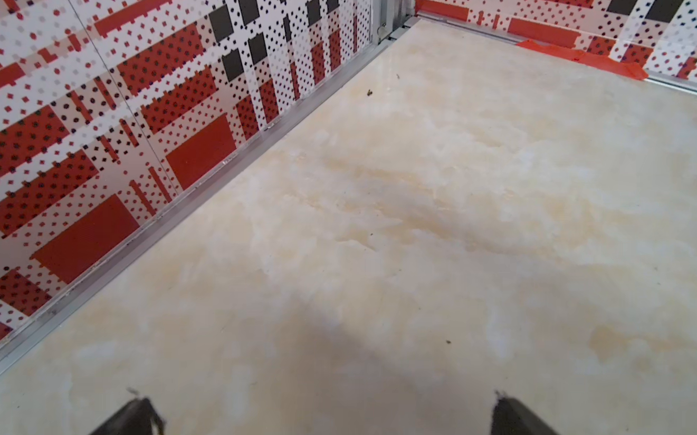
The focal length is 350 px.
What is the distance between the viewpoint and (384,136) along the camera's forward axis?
0.958 feet

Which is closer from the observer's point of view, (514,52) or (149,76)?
(149,76)

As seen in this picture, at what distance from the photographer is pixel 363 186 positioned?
0.857 feet

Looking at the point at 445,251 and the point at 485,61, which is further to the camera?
the point at 485,61

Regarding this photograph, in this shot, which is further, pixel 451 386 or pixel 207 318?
pixel 207 318

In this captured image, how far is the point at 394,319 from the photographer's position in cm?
20.2

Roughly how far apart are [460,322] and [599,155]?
6.63 inches

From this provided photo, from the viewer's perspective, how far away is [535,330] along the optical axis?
0.649ft

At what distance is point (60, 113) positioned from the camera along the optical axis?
215mm

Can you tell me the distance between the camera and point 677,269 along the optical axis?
218mm

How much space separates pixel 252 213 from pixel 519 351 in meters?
0.18

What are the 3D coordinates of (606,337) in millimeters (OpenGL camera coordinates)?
(132, -58, -196)

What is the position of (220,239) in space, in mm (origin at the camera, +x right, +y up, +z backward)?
(-88, -14, -236)

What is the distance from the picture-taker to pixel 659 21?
34.2 centimetres

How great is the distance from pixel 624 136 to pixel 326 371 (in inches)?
10.68

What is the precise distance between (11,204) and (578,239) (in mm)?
359

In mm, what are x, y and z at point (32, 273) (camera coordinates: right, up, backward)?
(-231, -39, -243)

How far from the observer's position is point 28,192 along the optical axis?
0.22 m

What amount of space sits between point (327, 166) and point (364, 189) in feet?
0.12

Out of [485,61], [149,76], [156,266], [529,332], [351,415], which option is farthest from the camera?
[485,61]

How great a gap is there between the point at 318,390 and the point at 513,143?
0.717 ft

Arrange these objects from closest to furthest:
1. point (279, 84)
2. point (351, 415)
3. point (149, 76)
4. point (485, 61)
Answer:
point (351, 415), point (149, 76), point (485, 61), point (279, 84)

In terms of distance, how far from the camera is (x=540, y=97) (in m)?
0.31
